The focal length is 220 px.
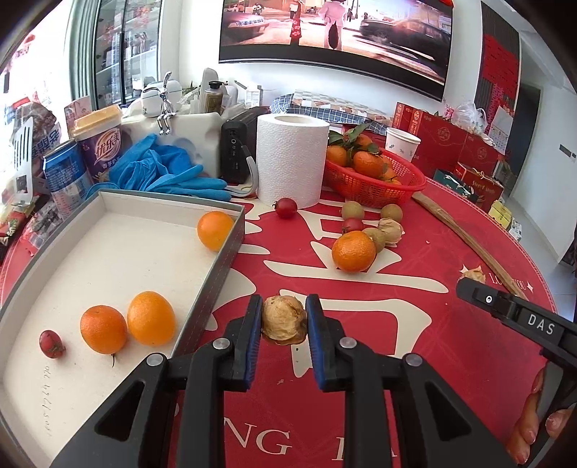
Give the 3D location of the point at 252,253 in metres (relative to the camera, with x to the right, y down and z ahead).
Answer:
(-0.027, 0.007, 0.198)

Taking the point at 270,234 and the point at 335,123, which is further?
the point at 335,123

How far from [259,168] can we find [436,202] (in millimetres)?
307

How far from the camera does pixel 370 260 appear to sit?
174 millimetres

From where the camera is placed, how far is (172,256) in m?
0.182

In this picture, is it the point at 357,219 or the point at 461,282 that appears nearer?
the point at 461,282

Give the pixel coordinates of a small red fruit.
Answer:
(51, 343)

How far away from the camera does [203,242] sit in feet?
0.588

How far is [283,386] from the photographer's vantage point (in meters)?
0.116

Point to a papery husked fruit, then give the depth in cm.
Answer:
(283, 320), 9.9 cm

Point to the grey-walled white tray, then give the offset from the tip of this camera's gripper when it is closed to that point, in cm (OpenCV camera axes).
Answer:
(219, 266), offset (-4.3, -2.0, 1.8)

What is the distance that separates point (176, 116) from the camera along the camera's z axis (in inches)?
8.65

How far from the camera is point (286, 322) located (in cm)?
9.9

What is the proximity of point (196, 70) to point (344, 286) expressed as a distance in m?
2.128

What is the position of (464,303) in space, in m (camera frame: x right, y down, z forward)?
(0.187, 0.059, 0.165)

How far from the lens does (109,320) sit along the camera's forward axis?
0.333 ft

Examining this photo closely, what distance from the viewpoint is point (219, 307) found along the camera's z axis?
154 millimetres

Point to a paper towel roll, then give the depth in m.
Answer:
[290, 158], 0.209 m

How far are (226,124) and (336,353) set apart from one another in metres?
0.261

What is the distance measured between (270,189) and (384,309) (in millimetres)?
168

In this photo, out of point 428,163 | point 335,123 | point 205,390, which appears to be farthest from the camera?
point 335,123
